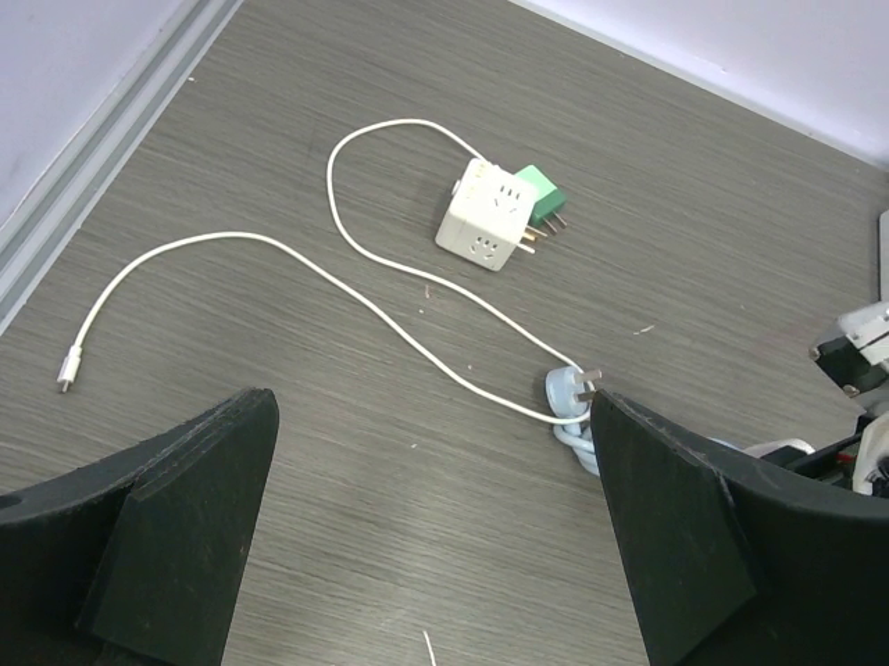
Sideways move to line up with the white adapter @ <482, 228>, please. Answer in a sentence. Centering the tool tip on the white adapter @ <482, 228> calls for a sideways translation of 3.2 cm to the right.
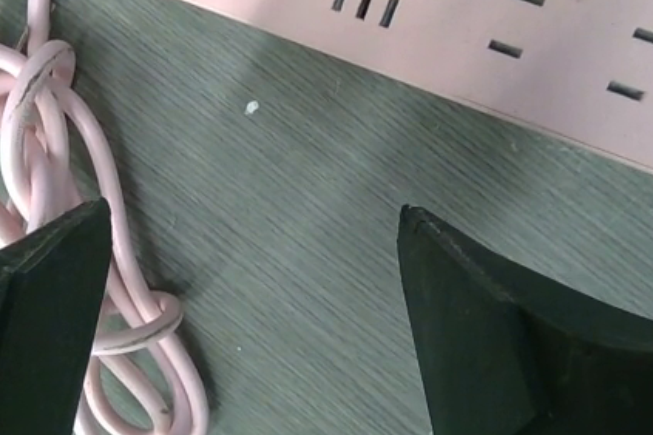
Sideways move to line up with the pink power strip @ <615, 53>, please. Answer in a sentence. Centering the tool tip on the pink power strip @ <615, 53> calls for a sideways translation of 8.2 cm to the right.
